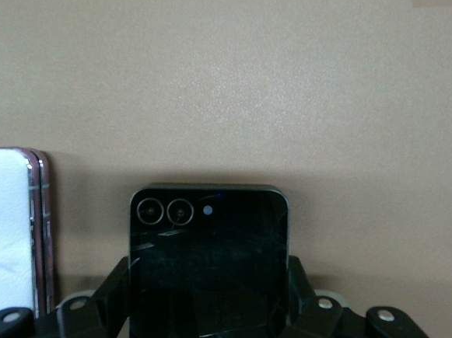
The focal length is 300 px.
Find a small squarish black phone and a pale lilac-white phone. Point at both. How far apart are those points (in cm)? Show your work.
Small squarish black phone: at (209, 252), depth ≈ 12.7 cm
Pale lilac-white phone: at (14, 232), depth ≈ 13.2 cm
Offset in the image plane ≈ 8.7 cm
Depth offset = 13.2 - 12.7 = 0.5 cm
Total distance = sqrt(offset in the image plane^2 + depth offset^2) = sqrt(8.7^2 + 0.5^2) = 8.7 cm
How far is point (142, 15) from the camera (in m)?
0.14
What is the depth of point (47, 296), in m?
0.14
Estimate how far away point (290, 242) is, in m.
0.15
